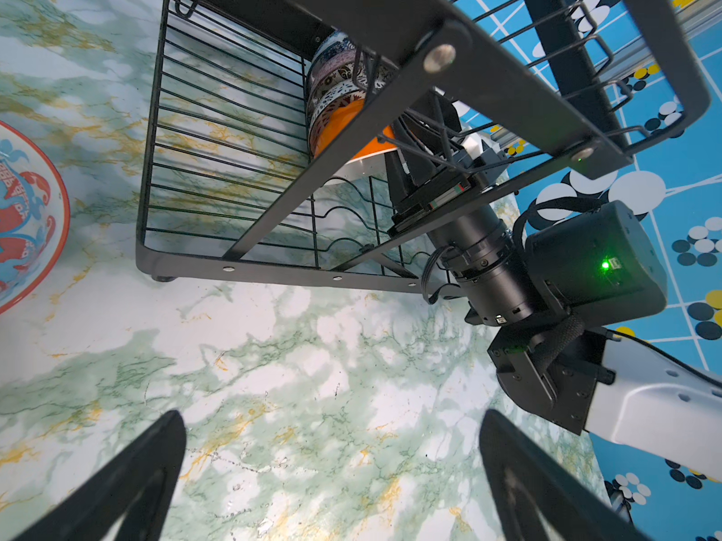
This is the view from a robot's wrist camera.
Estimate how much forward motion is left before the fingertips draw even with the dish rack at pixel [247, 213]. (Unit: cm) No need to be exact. That'd be 23 cm.
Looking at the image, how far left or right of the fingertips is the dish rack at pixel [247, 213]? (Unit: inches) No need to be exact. Roughly 3 in to the left for the dish rack at pixel [247, 213].
